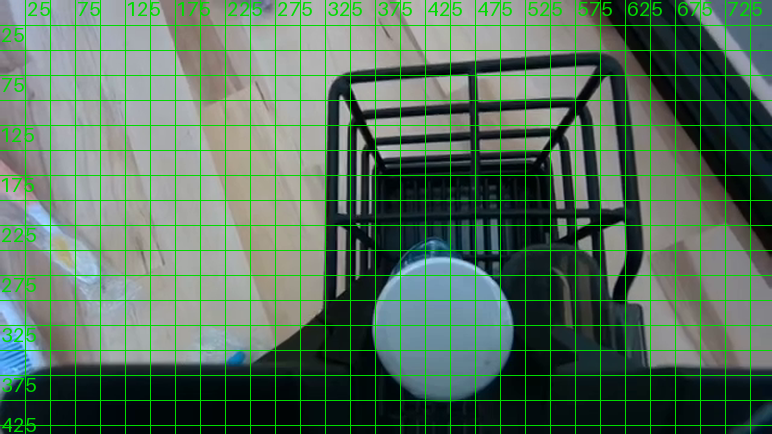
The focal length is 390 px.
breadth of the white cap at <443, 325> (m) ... 0.02
